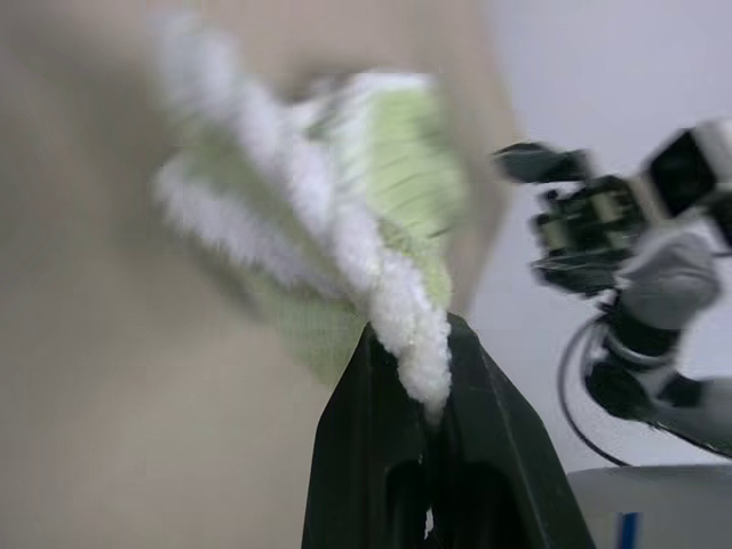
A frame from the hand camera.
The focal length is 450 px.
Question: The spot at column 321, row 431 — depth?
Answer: ~65 mm.

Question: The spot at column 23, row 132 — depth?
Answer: ~134 mm.

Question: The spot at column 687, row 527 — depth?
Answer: ~273 mm.

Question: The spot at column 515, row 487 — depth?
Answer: ~57 mm.

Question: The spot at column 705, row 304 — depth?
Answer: ~343 mm.

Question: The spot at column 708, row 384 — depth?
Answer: ~401 mm.

